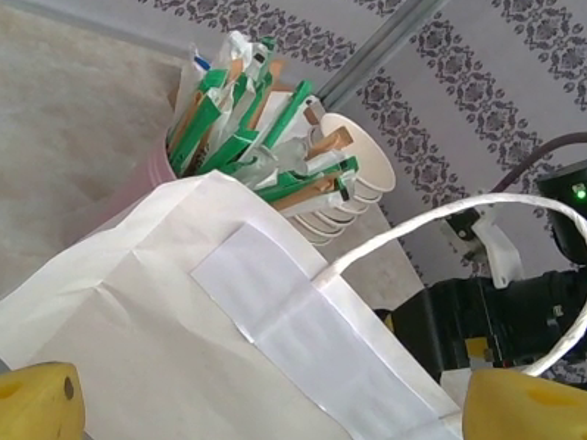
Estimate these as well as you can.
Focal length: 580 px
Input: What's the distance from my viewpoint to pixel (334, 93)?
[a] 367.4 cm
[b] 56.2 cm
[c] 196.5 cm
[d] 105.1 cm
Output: [d] 105.1 cm
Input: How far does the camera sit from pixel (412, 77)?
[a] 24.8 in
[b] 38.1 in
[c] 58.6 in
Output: [b] 38.1 in
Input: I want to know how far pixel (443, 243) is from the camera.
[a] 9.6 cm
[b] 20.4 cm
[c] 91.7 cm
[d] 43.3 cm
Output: [c] 91.7 cm
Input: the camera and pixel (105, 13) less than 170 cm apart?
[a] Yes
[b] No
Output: [a] Yes
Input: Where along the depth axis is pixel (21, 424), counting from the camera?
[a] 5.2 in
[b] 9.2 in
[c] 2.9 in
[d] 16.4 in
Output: [c] 2.9 in
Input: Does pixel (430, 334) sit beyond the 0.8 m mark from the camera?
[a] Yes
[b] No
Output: [b] No
